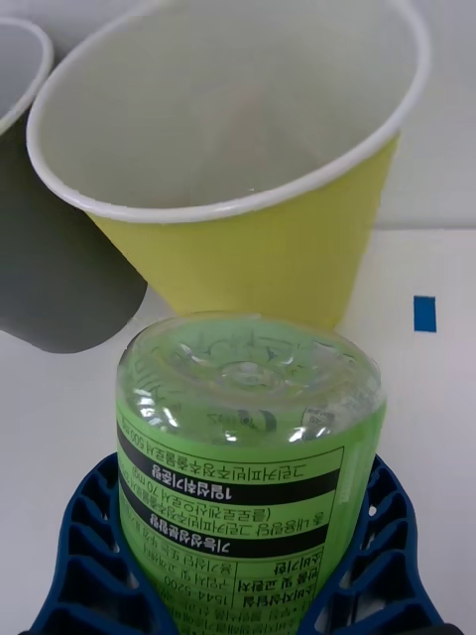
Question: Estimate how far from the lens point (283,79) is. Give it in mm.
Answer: It's roughly 282 mm from the lens.

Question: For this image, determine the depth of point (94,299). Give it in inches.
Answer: Maybe 13.9 in.

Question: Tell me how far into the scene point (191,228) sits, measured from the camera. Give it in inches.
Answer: Maybe 6.3 in.

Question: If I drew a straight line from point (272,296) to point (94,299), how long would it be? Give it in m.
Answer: Looks like 0.197 m.

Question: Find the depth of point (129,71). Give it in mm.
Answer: Looks like 261 mm.

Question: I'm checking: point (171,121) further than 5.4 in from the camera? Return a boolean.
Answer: true

